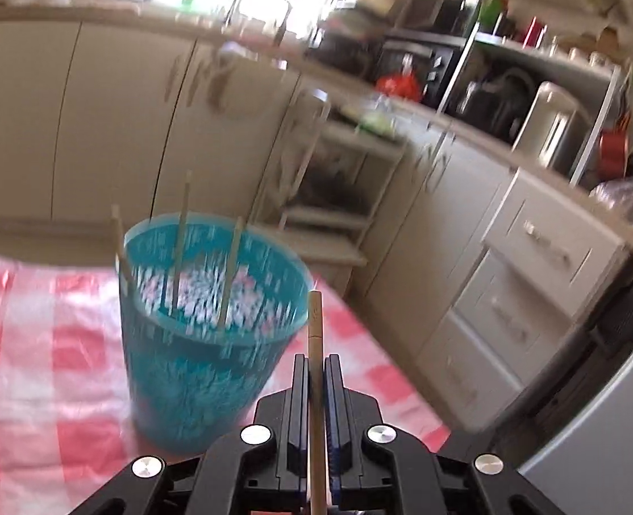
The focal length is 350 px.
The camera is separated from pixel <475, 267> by 934mm.
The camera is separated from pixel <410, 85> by 1235mm.
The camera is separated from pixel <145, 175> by 1044mm.
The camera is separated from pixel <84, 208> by 1003mm.
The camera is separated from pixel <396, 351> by 1157mm.
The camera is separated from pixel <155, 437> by 229mm.
